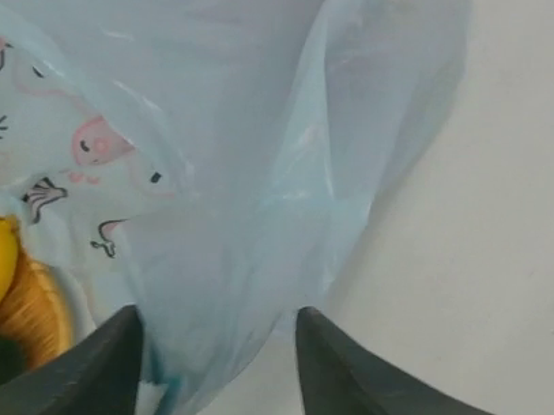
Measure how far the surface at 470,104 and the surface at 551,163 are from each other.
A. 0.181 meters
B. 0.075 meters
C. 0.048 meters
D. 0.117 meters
B
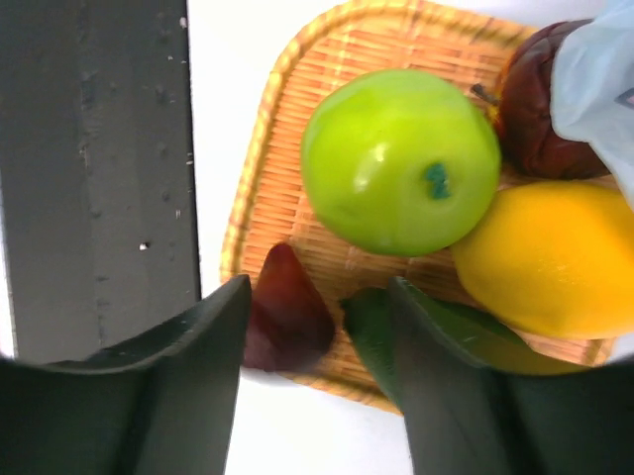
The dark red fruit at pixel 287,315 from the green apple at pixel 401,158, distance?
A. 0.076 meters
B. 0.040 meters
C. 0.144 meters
A
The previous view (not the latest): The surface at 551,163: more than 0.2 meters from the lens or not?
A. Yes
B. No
A
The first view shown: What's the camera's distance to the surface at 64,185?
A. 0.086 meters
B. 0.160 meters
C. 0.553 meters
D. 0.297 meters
D
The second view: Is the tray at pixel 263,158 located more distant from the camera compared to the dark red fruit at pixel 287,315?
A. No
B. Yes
B
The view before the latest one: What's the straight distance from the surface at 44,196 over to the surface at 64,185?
0.013 meters
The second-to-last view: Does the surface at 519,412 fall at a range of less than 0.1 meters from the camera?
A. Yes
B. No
B
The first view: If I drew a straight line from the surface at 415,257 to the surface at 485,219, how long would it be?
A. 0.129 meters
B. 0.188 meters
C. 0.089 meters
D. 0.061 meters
D
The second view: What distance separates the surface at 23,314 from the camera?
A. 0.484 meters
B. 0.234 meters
B
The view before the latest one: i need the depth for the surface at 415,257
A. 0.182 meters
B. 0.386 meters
B
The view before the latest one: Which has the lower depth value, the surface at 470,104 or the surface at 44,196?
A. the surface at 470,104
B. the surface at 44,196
B
